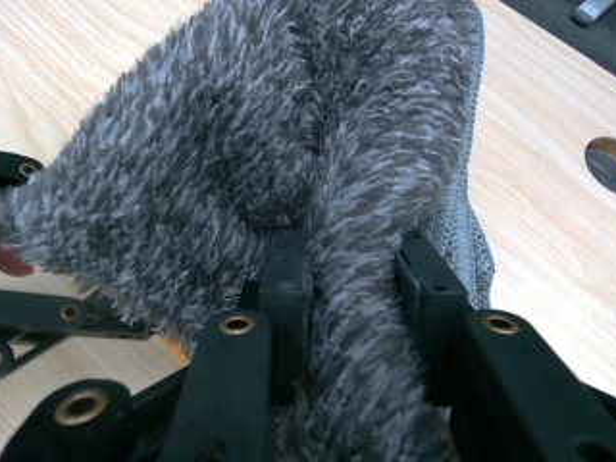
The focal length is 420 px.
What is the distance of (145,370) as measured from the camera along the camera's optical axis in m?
0.206

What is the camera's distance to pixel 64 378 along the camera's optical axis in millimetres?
200

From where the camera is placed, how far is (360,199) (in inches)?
3.59

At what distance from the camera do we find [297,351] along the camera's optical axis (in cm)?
7.8

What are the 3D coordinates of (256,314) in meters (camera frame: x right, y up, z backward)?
(-0.009, -0.015, -0.074)

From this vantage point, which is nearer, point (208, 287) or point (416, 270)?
point (416, 270)

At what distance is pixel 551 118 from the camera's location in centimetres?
30.9

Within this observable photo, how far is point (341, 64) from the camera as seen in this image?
0.100 meters

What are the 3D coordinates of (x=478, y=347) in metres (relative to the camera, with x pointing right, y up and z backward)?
(0.027, -0.018, -0.065)

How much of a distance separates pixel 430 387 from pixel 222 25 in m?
0.090

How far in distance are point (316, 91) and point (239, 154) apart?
2.5 cm

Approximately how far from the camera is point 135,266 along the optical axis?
101 millimetres

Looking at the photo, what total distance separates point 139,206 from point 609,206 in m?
0.306

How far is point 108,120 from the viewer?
0.096 m

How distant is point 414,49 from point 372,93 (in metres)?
0.014

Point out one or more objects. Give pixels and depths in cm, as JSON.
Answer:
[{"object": "grey fluffy cloth", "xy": [287, 124], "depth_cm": 10.1}]
